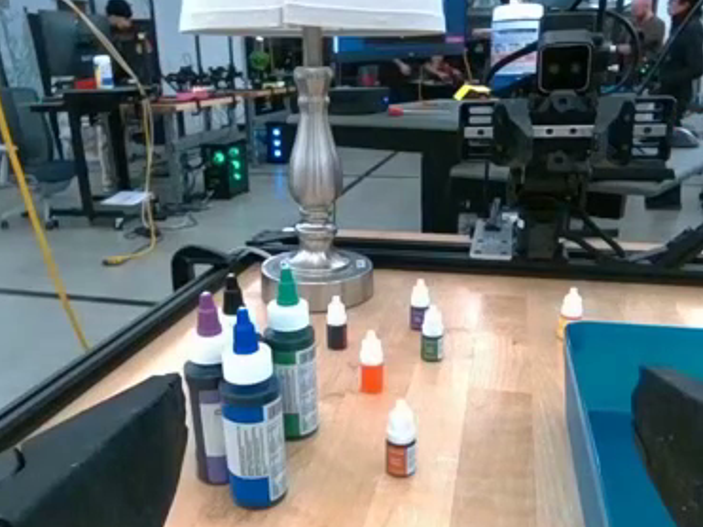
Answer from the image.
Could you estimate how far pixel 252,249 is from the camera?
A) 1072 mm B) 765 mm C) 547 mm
B
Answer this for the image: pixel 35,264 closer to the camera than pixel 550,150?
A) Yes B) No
B
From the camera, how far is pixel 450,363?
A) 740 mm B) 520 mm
B
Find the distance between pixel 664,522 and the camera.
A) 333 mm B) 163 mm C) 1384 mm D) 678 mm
A
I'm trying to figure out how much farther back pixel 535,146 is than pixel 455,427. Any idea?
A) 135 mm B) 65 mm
A
